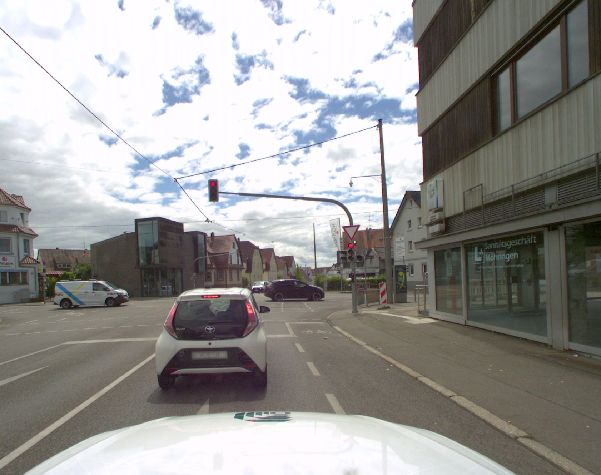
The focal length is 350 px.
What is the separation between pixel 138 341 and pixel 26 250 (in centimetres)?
3640

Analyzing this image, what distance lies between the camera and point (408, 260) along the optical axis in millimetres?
48503

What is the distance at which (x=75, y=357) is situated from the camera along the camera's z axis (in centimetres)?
673

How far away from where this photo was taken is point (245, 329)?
4.81 metres

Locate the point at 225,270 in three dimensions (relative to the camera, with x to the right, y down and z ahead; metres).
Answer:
(-13.77, 5.92, 60.91)

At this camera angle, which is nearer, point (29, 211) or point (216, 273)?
point (29, 211)

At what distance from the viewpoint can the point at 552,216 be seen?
6.82 meters

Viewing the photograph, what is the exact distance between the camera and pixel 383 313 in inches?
564

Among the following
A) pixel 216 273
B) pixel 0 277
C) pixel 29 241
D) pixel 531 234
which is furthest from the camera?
pixel 216 273

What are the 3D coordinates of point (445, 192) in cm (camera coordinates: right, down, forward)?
(412, -121, 1098)

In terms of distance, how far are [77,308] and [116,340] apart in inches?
687

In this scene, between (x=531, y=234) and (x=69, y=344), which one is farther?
(x=69, y=344)

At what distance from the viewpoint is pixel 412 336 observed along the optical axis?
350 inches

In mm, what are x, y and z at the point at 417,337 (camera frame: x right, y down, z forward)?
(2812, 2453, 8666)

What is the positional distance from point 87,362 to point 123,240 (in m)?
40.7

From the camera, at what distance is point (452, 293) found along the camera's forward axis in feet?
35.3

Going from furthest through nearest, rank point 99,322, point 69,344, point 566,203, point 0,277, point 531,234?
point 0,277 > point 99,322 > point 69,344 > point 531,234 > point 566,203

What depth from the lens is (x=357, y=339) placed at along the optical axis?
900 cm

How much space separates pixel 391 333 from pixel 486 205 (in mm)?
3889

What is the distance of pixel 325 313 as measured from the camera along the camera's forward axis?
16735 mm

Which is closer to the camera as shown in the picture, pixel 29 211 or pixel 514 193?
pixel 514 193

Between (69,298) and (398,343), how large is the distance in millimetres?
23741

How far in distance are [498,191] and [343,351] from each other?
16.4 ft
